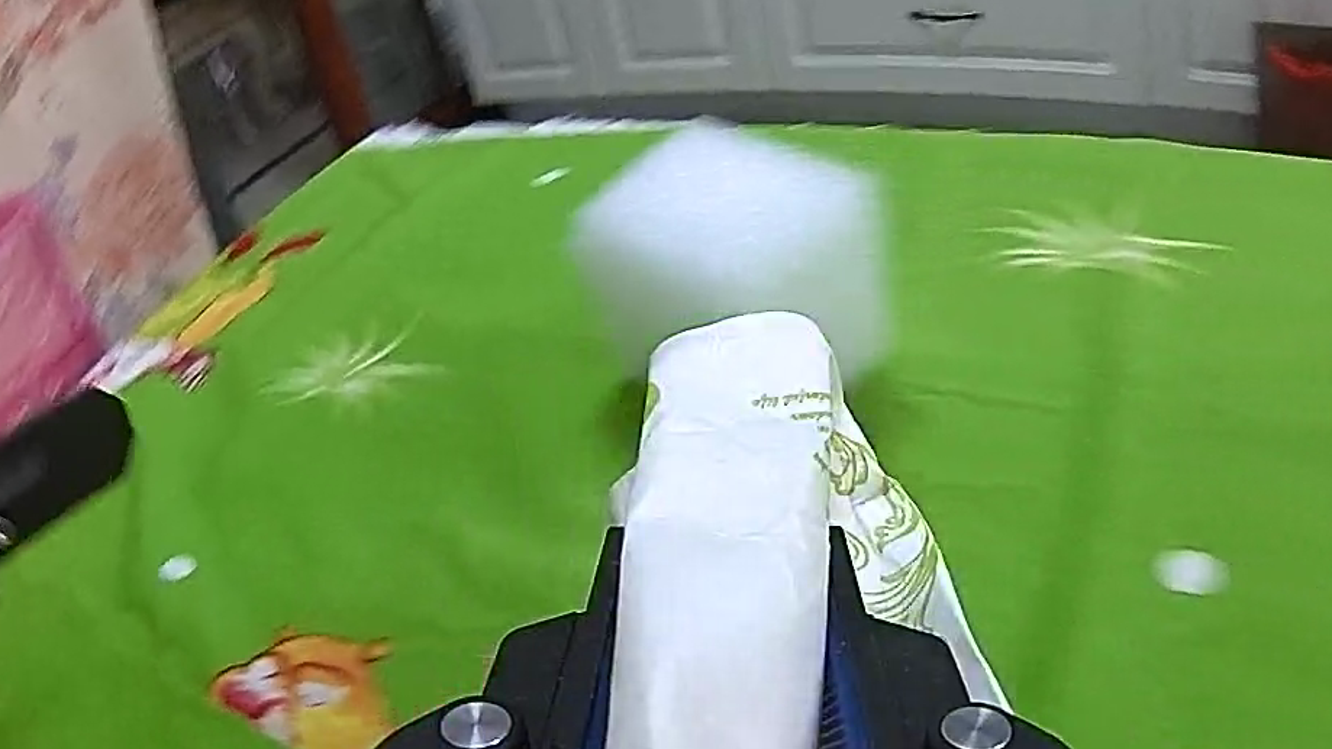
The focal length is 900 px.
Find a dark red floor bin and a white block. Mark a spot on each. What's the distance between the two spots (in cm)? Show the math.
Dark red floor bin: at (1331, 86), depth ≈ 104.3 cm
White block: at (726, 223), depth ≈ 20.4 cm
Offset across the image ≈ 95.5 cm
Depth offset = 104.3 - 20.4 = 83.9 cm
Distance = √(offset across the image² + depth offset²) = √(95.5² + 83.9²) = 127.1 cm
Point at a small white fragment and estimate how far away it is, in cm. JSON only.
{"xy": [1186, 570], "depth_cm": 17.2}
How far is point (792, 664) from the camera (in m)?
0.089
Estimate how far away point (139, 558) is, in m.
0.239
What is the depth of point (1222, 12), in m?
1.257
